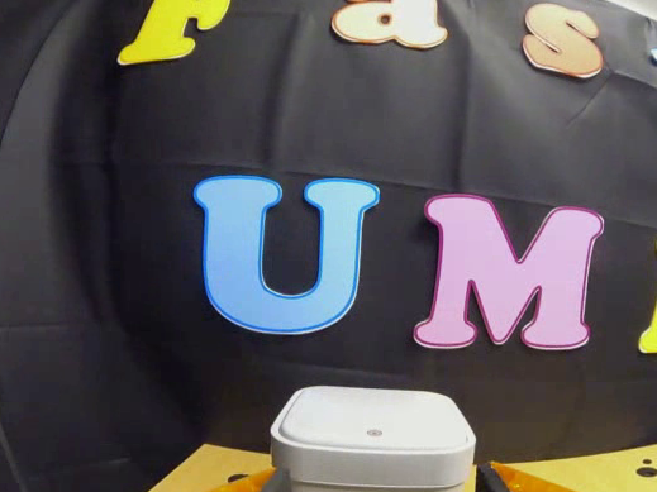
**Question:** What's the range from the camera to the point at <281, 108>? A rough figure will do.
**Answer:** Around 722 mm

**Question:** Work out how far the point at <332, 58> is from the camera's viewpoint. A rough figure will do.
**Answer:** Around 718 mm

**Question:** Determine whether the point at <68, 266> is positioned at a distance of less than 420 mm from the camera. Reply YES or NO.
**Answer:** NO

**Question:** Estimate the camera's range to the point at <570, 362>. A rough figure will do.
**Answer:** Around 678 mm

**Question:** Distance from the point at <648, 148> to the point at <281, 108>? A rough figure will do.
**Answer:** Around 762 mm

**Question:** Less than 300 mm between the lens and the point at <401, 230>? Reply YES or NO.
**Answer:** NO

